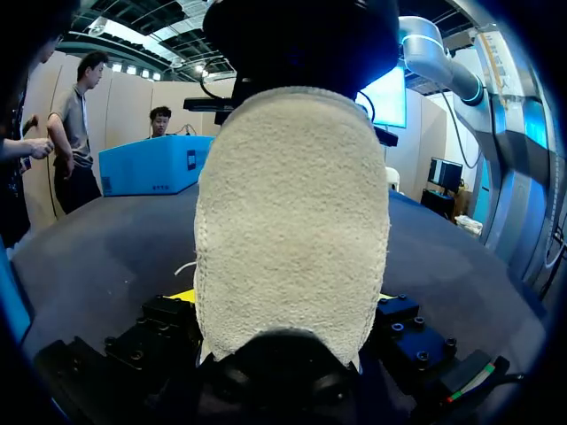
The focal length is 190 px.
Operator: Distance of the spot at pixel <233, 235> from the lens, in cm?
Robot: 5.1
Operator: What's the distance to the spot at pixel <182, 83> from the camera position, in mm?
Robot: 1858
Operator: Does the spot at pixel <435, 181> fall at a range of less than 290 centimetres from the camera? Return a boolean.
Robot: true
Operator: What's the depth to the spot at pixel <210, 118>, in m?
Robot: 2.281
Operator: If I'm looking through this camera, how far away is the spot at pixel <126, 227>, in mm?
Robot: 219
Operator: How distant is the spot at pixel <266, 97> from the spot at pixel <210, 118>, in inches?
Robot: 110.6
